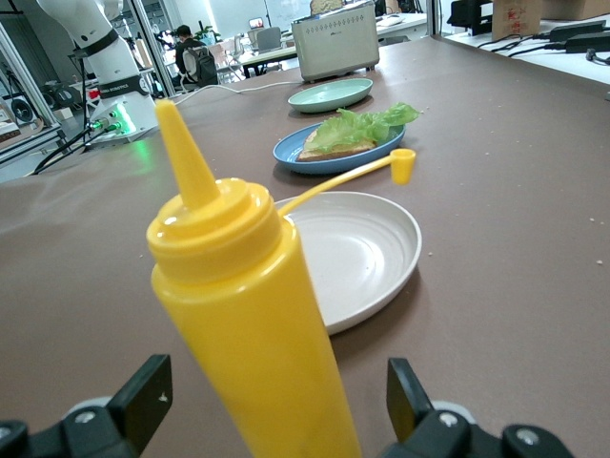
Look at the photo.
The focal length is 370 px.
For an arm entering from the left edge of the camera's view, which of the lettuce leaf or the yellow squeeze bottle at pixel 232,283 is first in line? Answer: the yellow squeeze bottle
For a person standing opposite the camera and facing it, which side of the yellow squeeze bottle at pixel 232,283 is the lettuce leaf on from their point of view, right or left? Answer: left
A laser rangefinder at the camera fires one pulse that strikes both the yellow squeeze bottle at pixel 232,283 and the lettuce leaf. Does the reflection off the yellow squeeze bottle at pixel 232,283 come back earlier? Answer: yes
